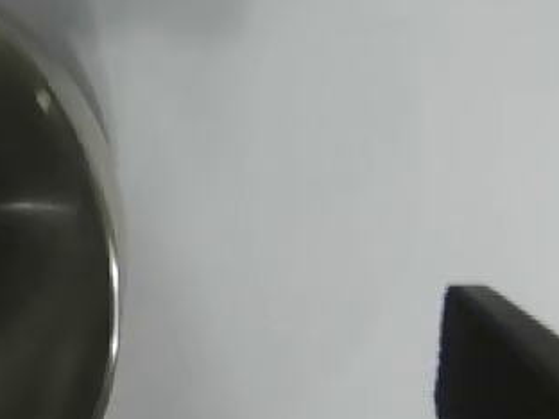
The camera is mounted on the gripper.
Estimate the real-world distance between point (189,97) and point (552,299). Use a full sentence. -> A straight line from point (189,97) to point (552,299) would be 5.5 in long.
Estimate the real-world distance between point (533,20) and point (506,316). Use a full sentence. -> A straight line from point (533,20) to point (506,316) would be 8.6 in long.
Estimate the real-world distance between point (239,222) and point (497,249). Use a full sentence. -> A straight line from point (239,222) to point (497,249) would be 3.5 in long.
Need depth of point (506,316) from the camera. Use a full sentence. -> The distance between the lens and point (506,316) is 4.5 in.
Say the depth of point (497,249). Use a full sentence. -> The estimated depth of point (497,249) from the camera is 12.9 in.
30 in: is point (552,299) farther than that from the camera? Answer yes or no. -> no
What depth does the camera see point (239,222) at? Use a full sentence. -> The depth at point (239,222) is 13.1 in.
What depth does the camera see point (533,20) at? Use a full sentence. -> From the viewpoint of this photo, point (533,20) is 12.2 in away.
